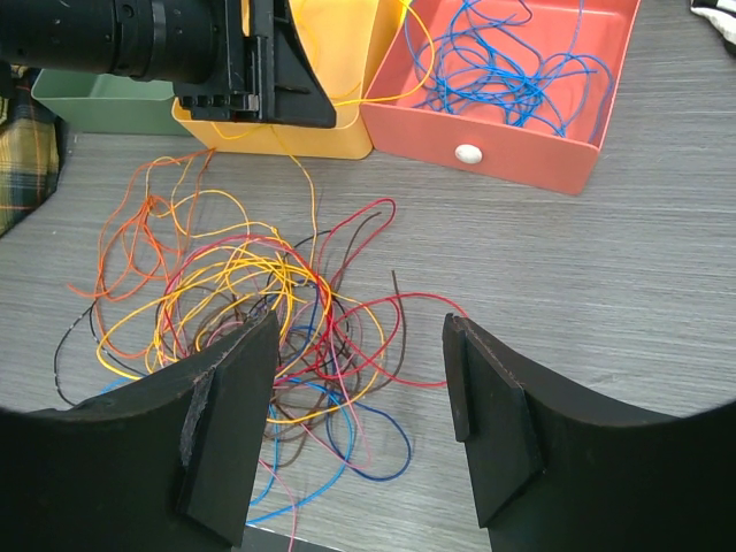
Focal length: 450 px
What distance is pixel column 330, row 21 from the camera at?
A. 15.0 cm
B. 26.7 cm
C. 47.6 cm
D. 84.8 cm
C. 47.6 cm
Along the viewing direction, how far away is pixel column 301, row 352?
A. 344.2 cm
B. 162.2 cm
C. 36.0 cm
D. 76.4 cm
C. 36.0 cm
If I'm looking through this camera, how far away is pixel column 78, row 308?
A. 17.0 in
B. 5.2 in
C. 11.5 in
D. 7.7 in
A. 17.0 in
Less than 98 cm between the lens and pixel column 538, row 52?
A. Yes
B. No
A. Yes
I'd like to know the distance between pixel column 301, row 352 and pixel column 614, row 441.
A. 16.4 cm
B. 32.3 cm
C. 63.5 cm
B. 32.3 cm
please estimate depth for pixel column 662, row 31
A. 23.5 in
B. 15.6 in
B. 15.6 in
